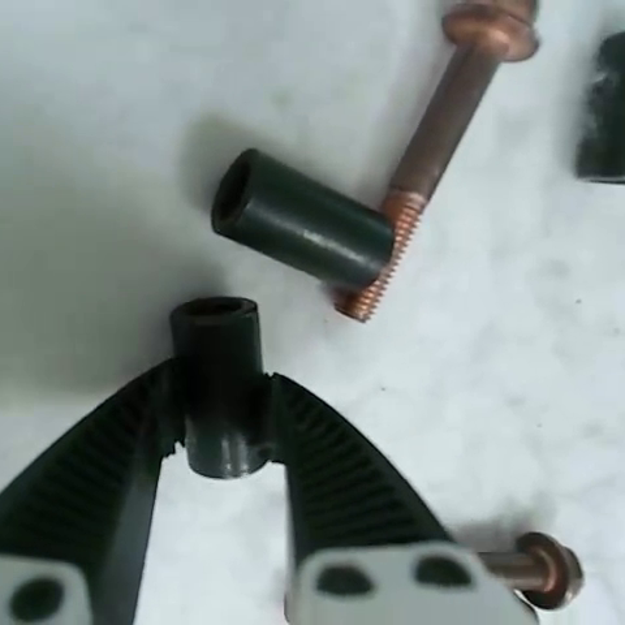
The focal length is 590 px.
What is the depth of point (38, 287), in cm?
11.7
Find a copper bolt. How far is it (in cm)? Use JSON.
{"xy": [452, 124], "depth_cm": 13.7}
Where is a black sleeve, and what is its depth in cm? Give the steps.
Pixel: (220, 378)
Edges: (211, 297), (233, 478)
Span in pixels = √((233 − 211)² + (478 − 297)²) = 182 px
Real span ≈ 4.0 cm
Depth = focal length × real span / span in pixels = 590 × 4.0 / 182 = 13.0 cm
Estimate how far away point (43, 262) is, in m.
0.12
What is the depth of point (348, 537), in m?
0.09
